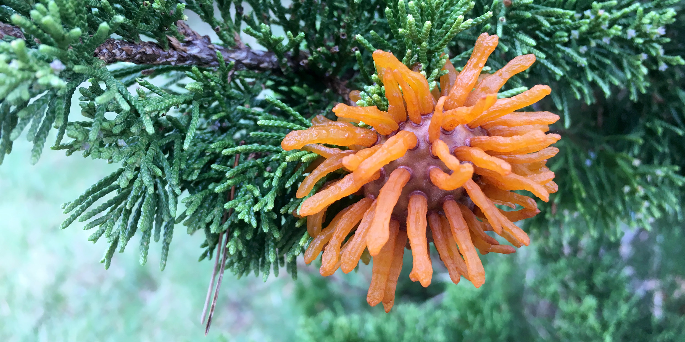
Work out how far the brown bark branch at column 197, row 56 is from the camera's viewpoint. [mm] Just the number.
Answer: 100
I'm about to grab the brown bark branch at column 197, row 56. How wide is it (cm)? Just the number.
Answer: 0.7
